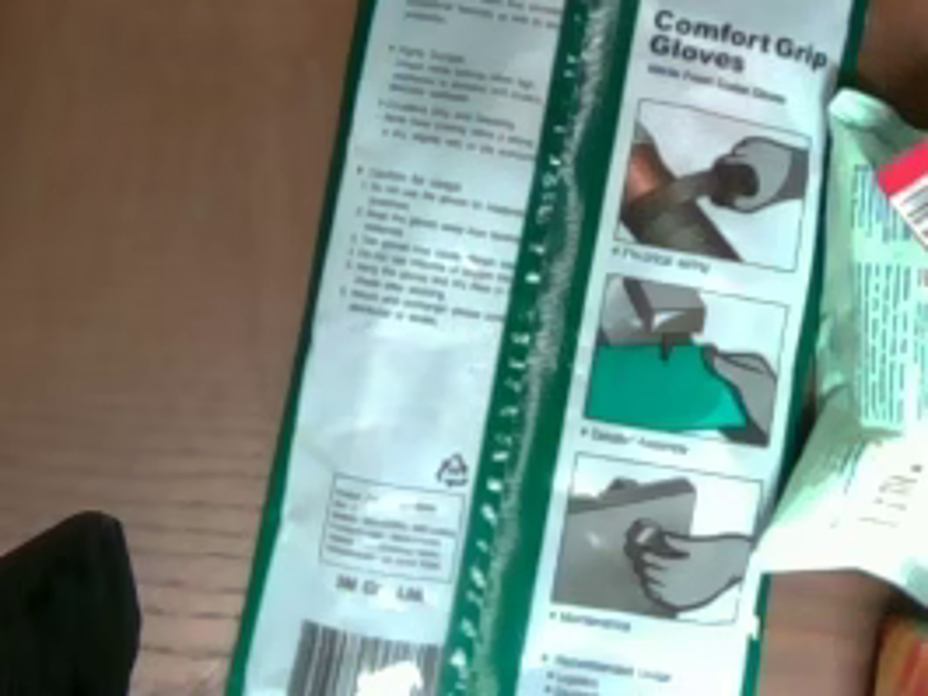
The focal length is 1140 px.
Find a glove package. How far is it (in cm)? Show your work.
Location: (579, 250)
Edges: (314, 271), (804, 352)
Size in pixels = √((804 - 314)² + (352 - 271)²) = 497 px
True size ≈ 13.2 cm
Depth = focal length × true size / size in pixels = 1140 × 13.2 / 497 = 30.3 cm
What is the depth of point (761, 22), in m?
0.312
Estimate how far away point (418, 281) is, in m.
0.296
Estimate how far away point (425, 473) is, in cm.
29.1
